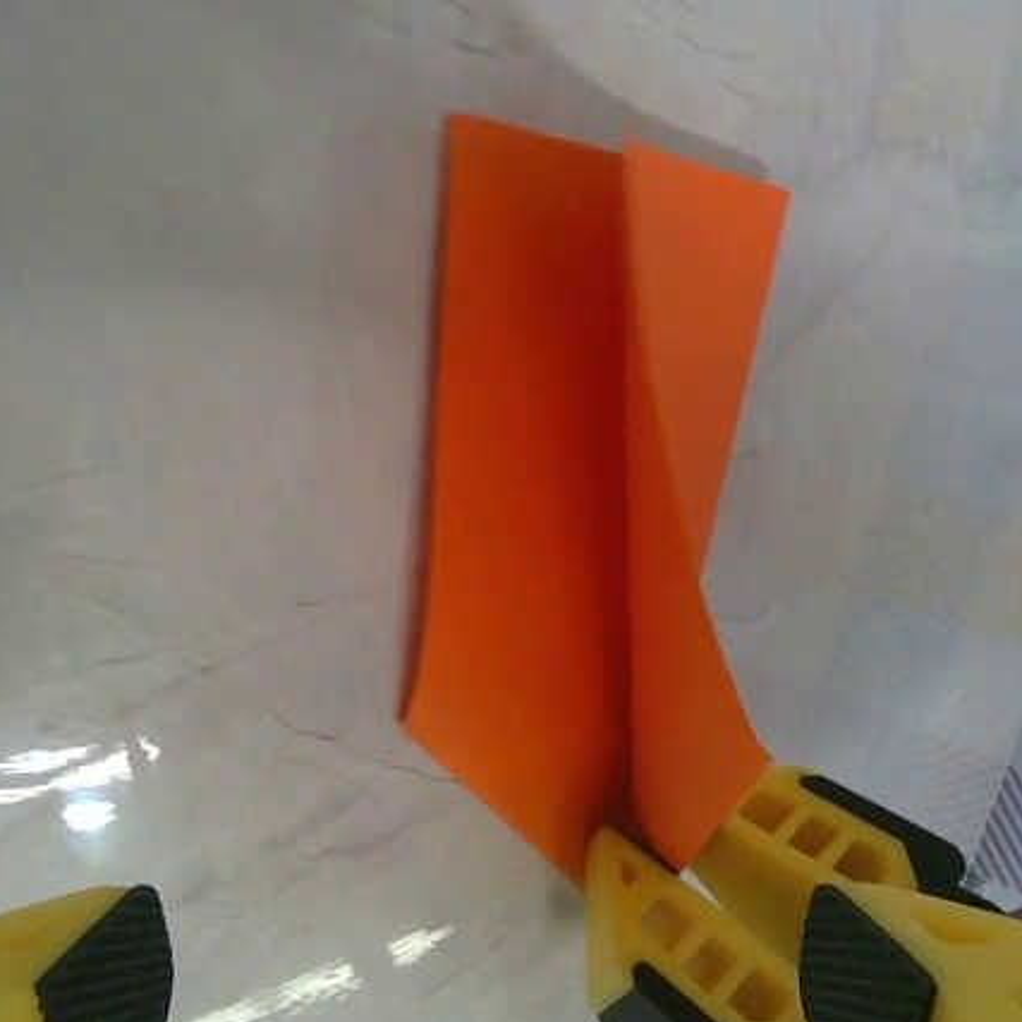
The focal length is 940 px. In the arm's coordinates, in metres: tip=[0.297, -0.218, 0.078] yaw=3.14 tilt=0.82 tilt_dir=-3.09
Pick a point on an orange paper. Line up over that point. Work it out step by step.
Orange paper: pixel (609, 274)
Spot straight below the gripper: (161, 713)
Gap right in the picture ≈ 0.093 m
Gap up in the picture ≈ 0.052 m
Picture right, in the arm's axes = (cos(yaw), sin(yaw)) = (cos(3.14), sin(3.14)) = (-1.000, 0.002)
Picture up, in the arm's axes = (-sin(yaw), cos(yaw)) = (-0.002, -1.000)
Move = gap right × picture right + gap up × picture up = 0.093 × (-1.000, 0.002) + 0.052 × (-0.002, -1.000) = (-0.093, -0.052) m
New position = tip + move = (0.297, -0.218) + (-0.093, -0.052) = (0.204, -0.270) m
Distance to move = √((-0.093)² + (-0.052)²) = 0.107 m
Lined up to begin with (within 0.02 m)? 0.107 ≥ 0.02, so no
